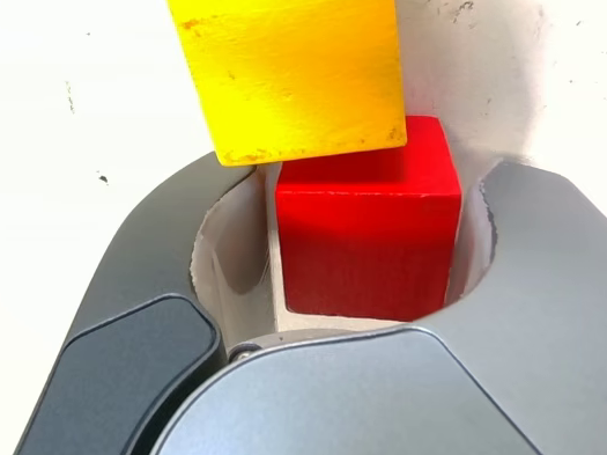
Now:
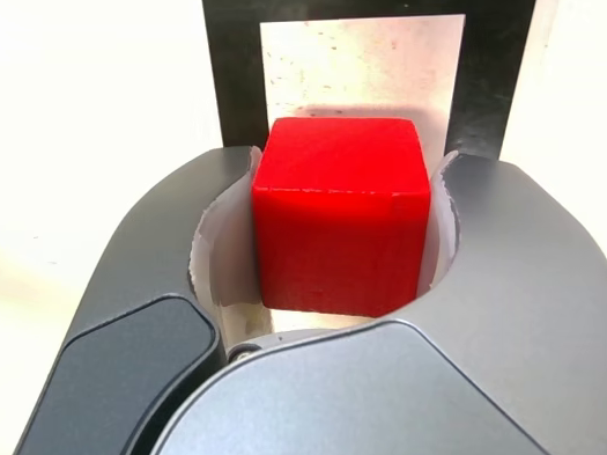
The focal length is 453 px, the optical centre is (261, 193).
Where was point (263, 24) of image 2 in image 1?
out of view
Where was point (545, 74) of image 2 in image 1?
out of view
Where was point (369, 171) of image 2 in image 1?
moved
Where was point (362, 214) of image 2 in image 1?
moved
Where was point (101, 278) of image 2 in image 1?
on the gripper
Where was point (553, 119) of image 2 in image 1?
out of view
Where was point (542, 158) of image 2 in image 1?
out of view
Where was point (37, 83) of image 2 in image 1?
out of view
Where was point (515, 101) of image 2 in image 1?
out of view
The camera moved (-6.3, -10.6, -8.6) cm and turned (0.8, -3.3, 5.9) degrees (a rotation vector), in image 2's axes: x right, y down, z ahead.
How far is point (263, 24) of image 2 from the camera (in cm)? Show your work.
Same point in image 1: out of view, so can't triangulate
Depth by eye ≈ 14.4 cm
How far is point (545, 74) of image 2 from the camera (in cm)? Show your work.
Same point in image 1: out of view, so can't triangulate
Depth by eye ≈ 13.7 cm
